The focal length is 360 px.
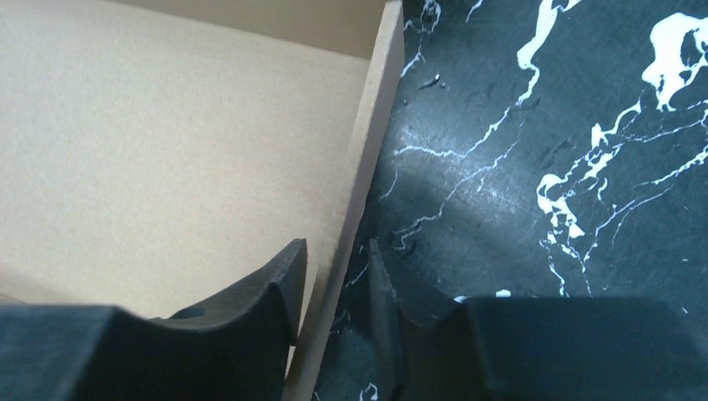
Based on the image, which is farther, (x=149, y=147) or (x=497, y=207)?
(x=149, y=147)

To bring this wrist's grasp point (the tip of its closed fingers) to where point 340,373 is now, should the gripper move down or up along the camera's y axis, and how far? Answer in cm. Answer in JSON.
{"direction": "down", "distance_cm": 6.9}

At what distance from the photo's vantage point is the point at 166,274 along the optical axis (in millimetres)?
191

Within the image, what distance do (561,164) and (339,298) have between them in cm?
12.1

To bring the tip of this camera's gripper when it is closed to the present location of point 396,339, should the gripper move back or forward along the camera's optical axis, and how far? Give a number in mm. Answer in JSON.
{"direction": "back", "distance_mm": 72}

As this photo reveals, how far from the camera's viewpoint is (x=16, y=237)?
8.08 inches

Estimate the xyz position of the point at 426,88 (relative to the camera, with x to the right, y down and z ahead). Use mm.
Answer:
(33, -54, 169)

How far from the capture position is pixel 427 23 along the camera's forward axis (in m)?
0.167

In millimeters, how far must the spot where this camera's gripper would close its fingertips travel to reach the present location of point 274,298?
57

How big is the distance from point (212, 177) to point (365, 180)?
84mm

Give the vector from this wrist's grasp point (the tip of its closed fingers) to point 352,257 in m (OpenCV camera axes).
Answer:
(0.007, 0.009, 0.030)

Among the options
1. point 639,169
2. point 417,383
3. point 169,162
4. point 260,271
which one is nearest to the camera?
point 417,383

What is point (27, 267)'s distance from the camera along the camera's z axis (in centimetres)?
20.5

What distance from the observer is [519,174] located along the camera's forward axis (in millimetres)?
165

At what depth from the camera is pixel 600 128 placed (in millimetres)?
158

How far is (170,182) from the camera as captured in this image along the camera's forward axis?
0.620 ft

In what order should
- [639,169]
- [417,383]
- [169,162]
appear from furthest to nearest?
1. [169,162]
2. [639,169]
3. [417,383]

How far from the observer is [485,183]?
0.167 metres

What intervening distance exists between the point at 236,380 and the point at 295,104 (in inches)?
5.46

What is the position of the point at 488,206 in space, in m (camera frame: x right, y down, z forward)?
(0.062, 0.001, 0.168)

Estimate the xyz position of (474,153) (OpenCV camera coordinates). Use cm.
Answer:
(5.6, -2.4, 16.7)

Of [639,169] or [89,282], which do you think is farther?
[89,282]

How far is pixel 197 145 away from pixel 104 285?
0.095 meters

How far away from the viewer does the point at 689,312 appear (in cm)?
15.7

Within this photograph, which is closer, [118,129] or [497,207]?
[497,207]

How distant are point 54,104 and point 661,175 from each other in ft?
1.003
